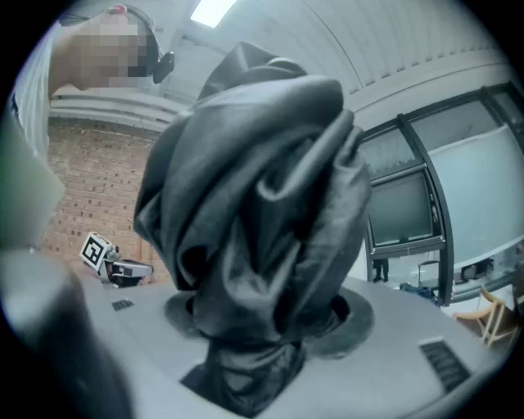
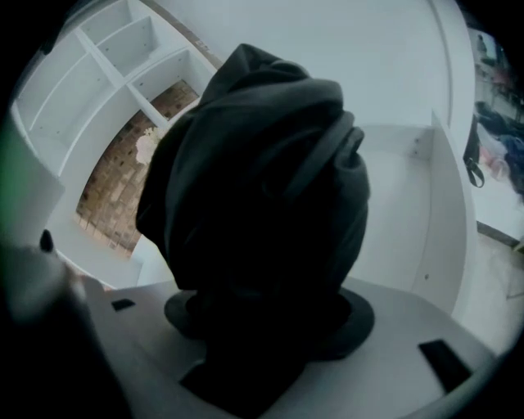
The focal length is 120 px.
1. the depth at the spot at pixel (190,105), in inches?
About 12.5 in from the camera.
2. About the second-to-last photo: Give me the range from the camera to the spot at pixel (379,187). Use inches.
About 45.7 in from the camera.
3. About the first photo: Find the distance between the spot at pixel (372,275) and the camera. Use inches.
Roughly 41.8 in.
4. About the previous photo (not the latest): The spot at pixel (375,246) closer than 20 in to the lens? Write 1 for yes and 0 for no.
0
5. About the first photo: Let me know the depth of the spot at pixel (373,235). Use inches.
47.7 in from the camera.
